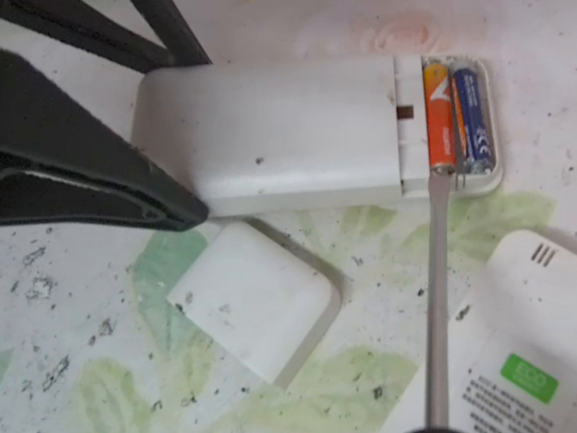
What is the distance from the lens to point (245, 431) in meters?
0.176

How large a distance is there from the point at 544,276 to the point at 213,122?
12.0 cm

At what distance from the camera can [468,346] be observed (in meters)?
0.140

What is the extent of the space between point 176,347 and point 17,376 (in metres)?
0.062

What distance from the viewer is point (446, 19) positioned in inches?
8.83

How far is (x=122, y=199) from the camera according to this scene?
18.3 centimetres

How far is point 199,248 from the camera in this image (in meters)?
0.218

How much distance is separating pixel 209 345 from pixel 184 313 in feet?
0.056

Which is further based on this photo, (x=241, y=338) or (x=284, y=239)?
(x=284, y=239)

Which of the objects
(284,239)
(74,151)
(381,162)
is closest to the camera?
(74,151)

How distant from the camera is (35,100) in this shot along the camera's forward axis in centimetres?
14.2

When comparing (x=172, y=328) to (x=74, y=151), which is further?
(x=172, y=328)

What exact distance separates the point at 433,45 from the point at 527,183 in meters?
0.076

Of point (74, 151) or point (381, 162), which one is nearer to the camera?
point (74, 151)

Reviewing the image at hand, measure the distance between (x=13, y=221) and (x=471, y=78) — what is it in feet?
0.483

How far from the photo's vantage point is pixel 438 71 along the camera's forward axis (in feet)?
0.608

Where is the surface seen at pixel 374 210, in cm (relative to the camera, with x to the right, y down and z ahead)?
(3.2, -0.1, 19.4)

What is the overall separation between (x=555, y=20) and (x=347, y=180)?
0.369ft

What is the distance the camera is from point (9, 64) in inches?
5.43

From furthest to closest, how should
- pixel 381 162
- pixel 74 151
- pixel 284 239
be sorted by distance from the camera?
1. pixel 284 239
2. pixel 381 162
3. pixel 74 151

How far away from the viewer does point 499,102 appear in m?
0.194

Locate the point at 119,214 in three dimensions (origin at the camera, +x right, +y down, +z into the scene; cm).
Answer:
(-4.8, 0.0, 18.2)

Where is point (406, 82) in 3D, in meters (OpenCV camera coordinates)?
(0.043, -0.044, 0.187)
